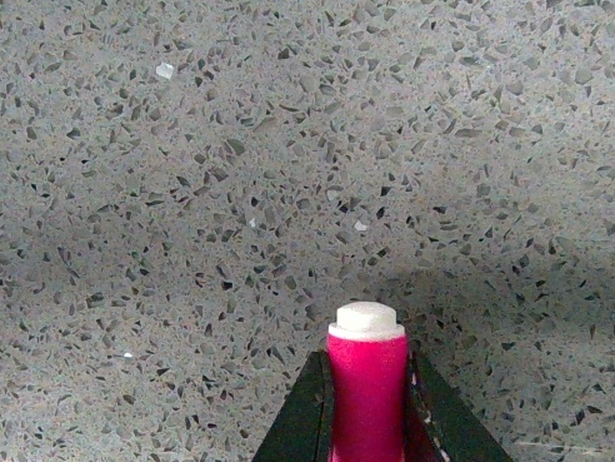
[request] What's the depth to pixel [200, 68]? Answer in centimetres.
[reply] 11.1 centimetres.
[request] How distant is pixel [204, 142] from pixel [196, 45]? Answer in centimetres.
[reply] It's about 2.1 centimetres.
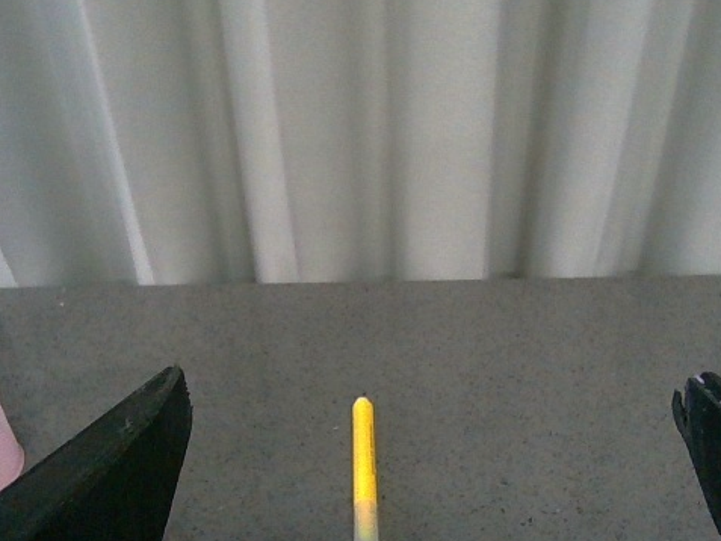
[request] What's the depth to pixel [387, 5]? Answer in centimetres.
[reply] 54.1 centimetres.
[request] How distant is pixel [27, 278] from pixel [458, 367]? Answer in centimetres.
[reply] It's about 47.3 centimetres.
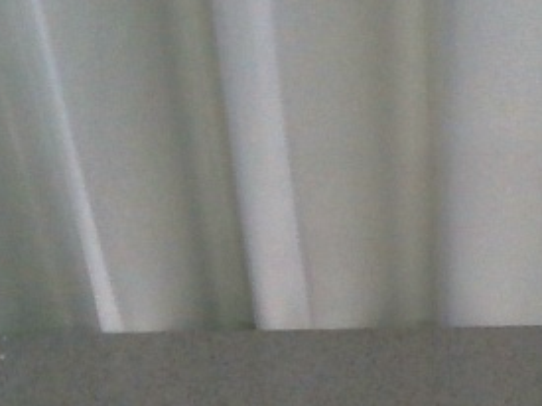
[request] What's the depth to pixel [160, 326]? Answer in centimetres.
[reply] 68.7 centimetres.
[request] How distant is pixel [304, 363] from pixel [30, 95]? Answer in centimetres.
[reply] It's about 29.0 centimetres.
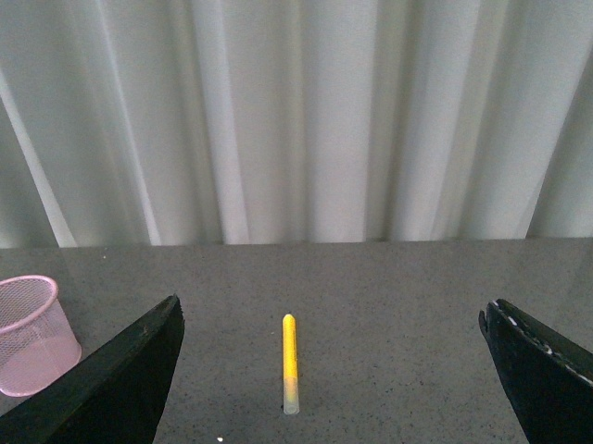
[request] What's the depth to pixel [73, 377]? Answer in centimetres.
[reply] 6.8 centimetres.
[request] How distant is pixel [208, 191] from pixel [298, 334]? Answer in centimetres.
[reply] It's about 31.7 centimetres.
